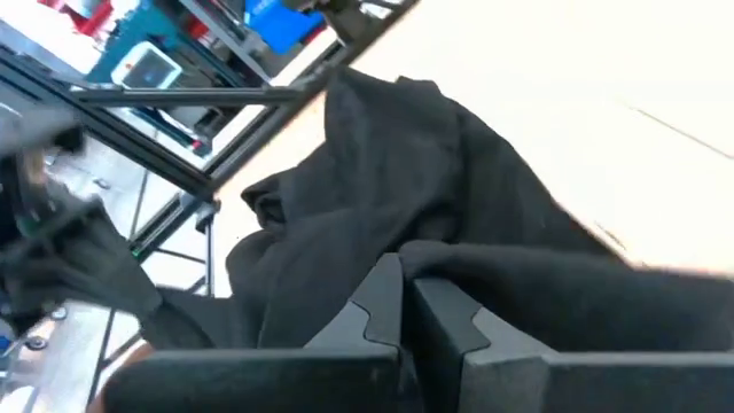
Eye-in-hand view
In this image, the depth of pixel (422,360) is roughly 8cm.
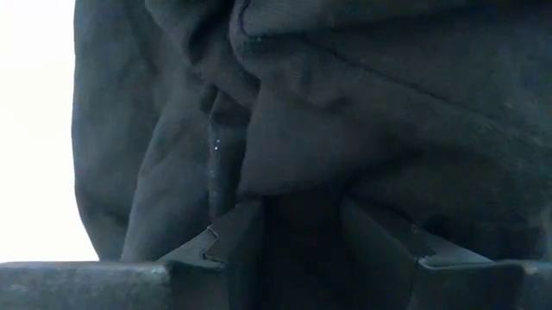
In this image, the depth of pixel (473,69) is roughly 7cm.
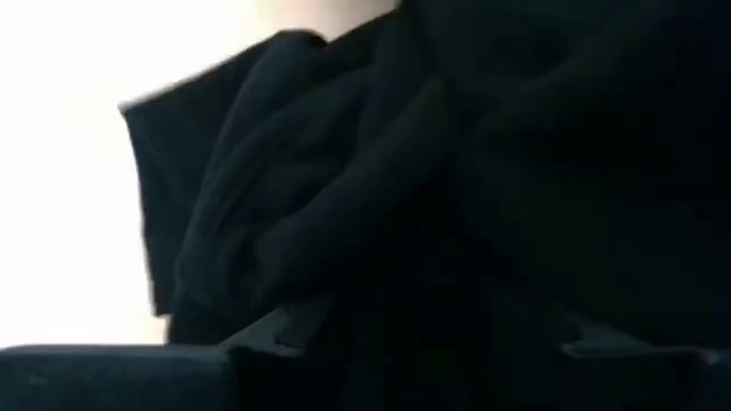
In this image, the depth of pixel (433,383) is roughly 10cm.
